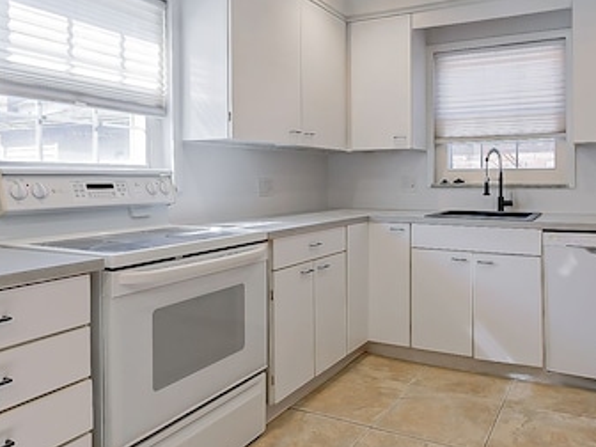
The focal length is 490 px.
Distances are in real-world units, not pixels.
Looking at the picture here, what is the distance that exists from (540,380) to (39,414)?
7.95ft

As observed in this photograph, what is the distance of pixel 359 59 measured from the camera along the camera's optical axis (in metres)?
3.45

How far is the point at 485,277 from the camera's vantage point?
9.09 ft

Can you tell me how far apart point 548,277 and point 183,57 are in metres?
2.30

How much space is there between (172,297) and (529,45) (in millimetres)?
2823

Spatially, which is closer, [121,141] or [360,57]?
[121,141]

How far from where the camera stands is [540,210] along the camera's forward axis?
3.11 metres

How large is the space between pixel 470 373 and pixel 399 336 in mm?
485

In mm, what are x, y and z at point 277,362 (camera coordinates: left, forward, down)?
(74, 2434, 656)

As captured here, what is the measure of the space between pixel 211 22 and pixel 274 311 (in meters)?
1.47

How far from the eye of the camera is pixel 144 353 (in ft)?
5.84

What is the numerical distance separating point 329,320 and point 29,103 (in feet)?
5.72

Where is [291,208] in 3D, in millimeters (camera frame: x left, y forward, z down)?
(16, 3537, -115)

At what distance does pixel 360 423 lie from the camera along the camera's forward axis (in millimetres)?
2405

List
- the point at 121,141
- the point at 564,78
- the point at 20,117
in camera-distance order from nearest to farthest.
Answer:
the point at 20,117, the point at 121,141, the point at 564,78

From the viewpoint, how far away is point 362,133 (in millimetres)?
3466

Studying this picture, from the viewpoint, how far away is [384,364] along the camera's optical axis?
3130mm

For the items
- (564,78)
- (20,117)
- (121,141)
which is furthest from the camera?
(564,78)

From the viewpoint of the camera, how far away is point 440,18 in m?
3.13

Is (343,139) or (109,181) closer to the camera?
(109,181)

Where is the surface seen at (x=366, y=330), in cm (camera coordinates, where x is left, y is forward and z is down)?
(-47, 323, 69)

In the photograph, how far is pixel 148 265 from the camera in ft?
5.85

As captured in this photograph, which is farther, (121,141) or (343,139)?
(343,139)
